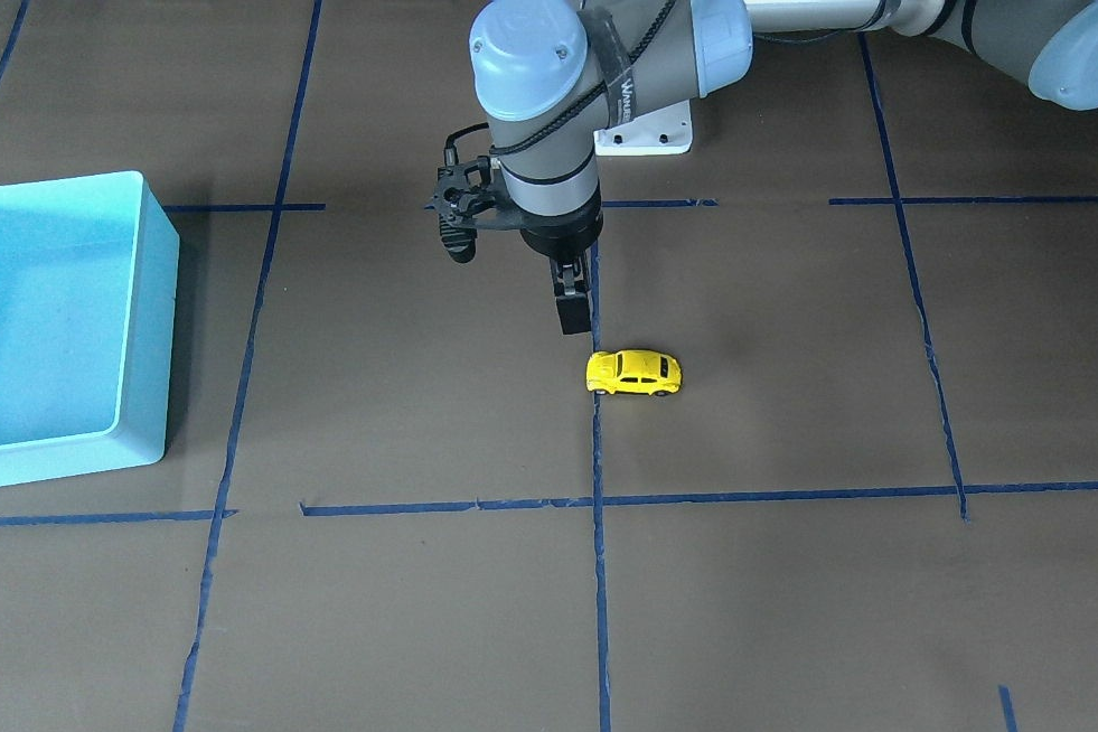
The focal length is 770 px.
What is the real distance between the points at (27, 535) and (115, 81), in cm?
63.2
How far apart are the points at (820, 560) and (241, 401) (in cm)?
65.8
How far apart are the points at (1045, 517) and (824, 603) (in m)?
0.271
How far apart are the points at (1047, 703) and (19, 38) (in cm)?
152.8
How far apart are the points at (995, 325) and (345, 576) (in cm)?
80.0
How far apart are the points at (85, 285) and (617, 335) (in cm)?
62.8
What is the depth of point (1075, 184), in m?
1.042
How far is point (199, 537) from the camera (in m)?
0.802
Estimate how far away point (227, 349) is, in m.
0.886
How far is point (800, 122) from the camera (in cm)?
106.7
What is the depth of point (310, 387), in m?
0.878
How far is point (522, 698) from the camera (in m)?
0.750
